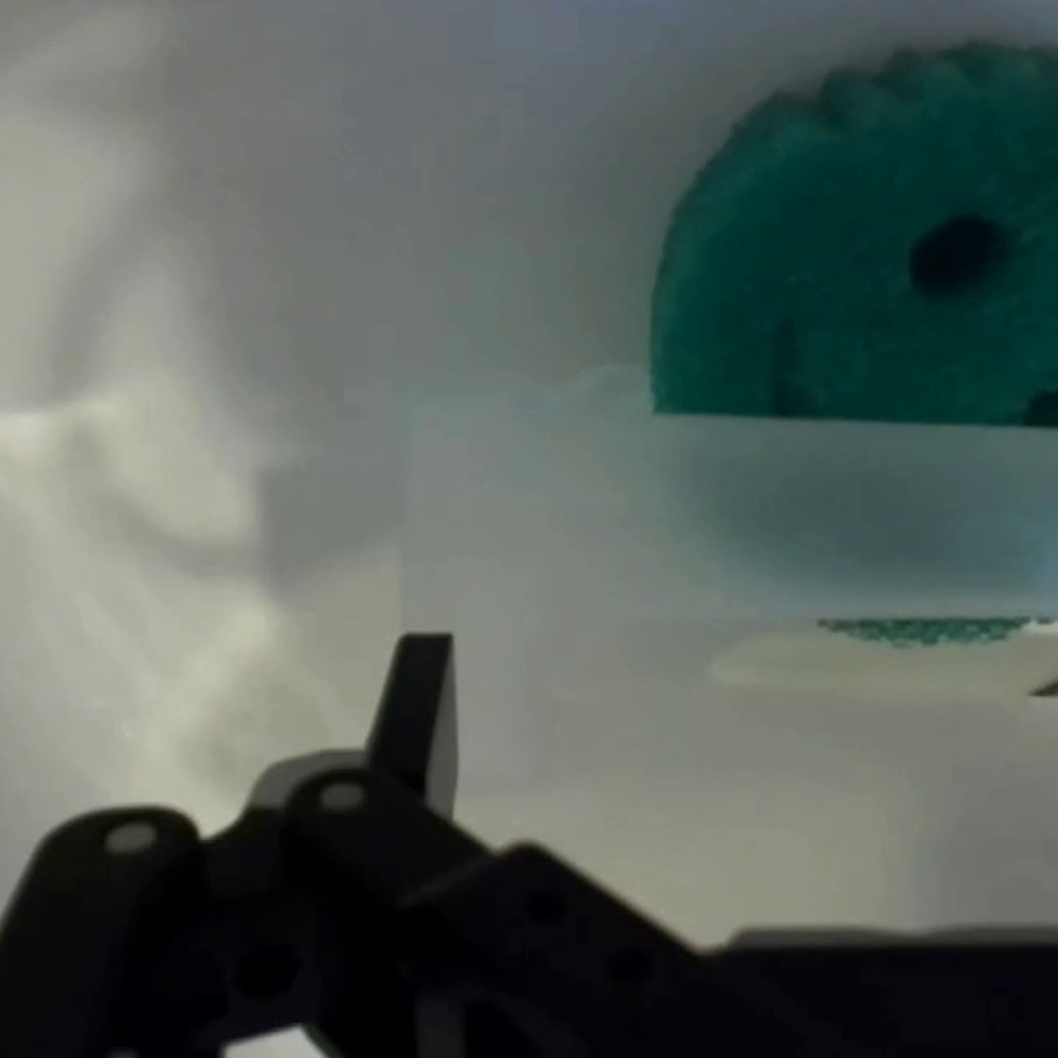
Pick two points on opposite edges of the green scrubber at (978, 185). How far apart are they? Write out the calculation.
True size ≈ 5.6 cm
Edge pixels: (955, 421), (992, 45)
Apparent size = √((992 − 955)² + (421 − 45)²) = 378 px
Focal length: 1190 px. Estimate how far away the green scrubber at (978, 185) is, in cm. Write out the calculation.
Distance from the camera = focal length × true size / apparent size = 1190 × 5.6 / 378 = 17.6 cm
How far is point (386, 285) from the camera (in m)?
0.22
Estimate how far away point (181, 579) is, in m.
0.25
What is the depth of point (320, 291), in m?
0.22
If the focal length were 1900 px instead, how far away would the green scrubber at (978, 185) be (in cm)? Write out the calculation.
Distance from the camera = focal length × true size / apparent size = 1900 × 5.6 / 378 = 28.1 cm
